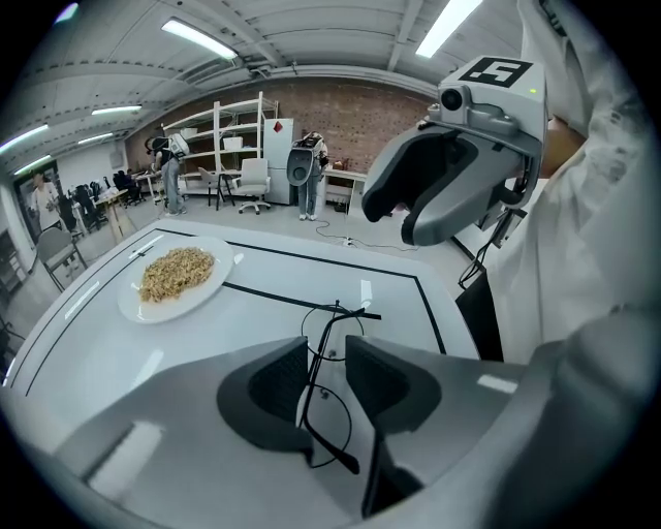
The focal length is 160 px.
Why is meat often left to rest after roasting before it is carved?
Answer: Resting helps the meat keep more of its juices when it is cut.
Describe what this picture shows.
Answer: A gripper holds a pair of thin-framed glasses over a white table with a plate of food, while a second gripper and people in a workshop-like room are visible beyond.
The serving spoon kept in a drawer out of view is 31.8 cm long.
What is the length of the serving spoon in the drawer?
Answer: 31.8 cm
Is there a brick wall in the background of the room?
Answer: Yes, there is.
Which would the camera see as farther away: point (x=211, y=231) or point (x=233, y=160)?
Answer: point (x=233, y=160)
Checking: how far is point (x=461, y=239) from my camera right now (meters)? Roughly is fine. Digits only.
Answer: 2.3
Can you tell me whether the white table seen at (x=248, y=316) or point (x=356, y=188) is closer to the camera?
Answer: white table seen at (x=248, y=316)
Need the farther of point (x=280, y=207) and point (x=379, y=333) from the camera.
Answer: point (x=280, y=207)
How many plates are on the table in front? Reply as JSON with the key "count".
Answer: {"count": 1}
